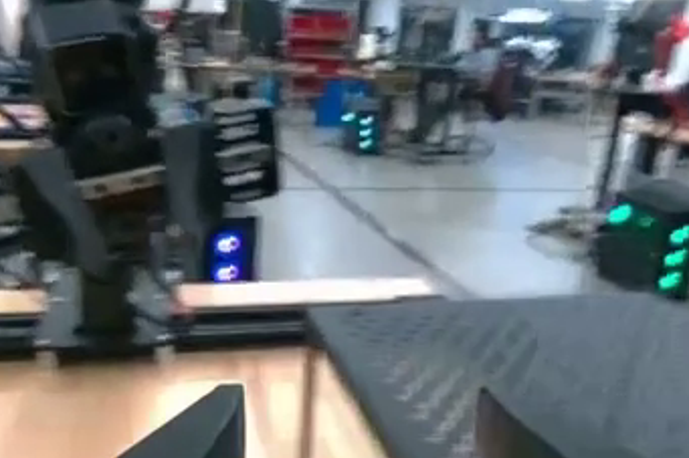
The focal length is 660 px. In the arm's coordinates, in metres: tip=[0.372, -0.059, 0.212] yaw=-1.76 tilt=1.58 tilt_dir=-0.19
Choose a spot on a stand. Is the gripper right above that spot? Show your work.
Stand: at (635, 408)
Where the gripper would land: below the picture
Error right in the picture ≈ 0.132 m
Error up in the picture ≈ 0.152 m
Picture right, in the arm's axes = (cos(yaw), sin(yaw)) = (cos(-1.76), sin(-1.76)) = (-0.188, -0.982)
Picture up, in the arm's axes = (-sin(yaw), cos(yaw)) = (0.982, -0.188)
Move = error right · picture right + error up · picture up = 0.132 · (-0.188, -0.982) + 0.152 · (0.982, -0.188) = (0.124, -0.158) m
Target = tip + move = (0.372, -0.059) + (0.124, -0.158) = (0.496, -0.217) m
Length of the move = √(0.124² + (-0.158)²) = 0.201 m
Lined up (within 0.02 m)? 0.201 ≥ 0.02, so no
